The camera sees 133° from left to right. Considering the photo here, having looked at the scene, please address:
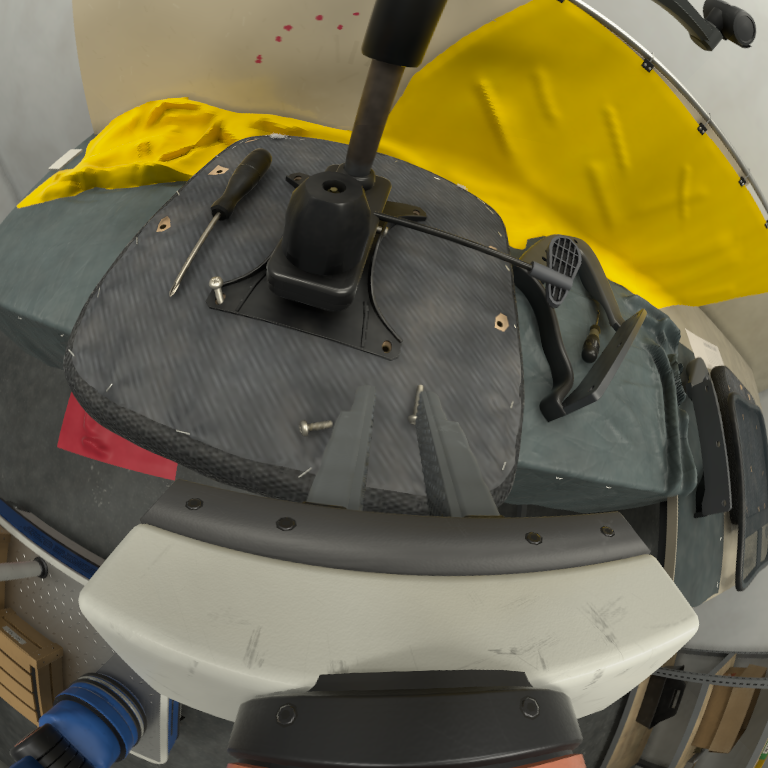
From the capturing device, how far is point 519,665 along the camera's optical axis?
3.6 cm

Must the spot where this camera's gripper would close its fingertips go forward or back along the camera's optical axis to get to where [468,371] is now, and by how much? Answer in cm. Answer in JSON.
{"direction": "forward", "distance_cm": 8.8}

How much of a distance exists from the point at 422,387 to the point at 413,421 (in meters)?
0.033

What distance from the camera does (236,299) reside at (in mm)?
258

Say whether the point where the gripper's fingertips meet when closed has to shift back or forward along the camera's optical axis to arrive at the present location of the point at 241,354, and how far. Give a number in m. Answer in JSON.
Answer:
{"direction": "forward", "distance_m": 0.038}

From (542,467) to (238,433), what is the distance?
32.5 cm

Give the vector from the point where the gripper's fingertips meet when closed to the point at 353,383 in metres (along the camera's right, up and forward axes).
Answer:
(-0.032, 0.014, 0.053)

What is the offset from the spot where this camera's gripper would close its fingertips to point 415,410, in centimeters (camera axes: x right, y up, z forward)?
(1.7, -0.7, 5.1)

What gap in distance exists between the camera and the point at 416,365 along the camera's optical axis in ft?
0.929

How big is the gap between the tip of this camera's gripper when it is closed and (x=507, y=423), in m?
0.133

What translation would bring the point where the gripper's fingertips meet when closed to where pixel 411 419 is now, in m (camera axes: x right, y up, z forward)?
(0.014, -0.014, 0.045)

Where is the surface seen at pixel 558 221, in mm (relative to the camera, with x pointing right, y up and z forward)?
(344, 320, 532)

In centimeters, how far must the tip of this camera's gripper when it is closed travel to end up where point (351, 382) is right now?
6.5

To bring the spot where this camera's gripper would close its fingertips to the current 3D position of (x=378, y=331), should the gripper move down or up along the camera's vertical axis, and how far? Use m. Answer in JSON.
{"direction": "up", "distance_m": 0.059}

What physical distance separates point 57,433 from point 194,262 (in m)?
1.132

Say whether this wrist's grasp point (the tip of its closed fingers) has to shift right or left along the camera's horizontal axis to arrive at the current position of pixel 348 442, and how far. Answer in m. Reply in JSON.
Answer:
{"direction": "left", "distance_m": 0.022}

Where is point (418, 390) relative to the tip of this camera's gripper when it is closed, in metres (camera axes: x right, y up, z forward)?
(0.021, 0.009, 0.061)

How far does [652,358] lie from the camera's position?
504mm

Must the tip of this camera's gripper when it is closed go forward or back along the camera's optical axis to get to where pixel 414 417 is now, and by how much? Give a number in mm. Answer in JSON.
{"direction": "forward", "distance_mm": 44}

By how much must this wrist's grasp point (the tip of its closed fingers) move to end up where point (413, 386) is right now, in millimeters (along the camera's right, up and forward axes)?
(17, 12, 67)
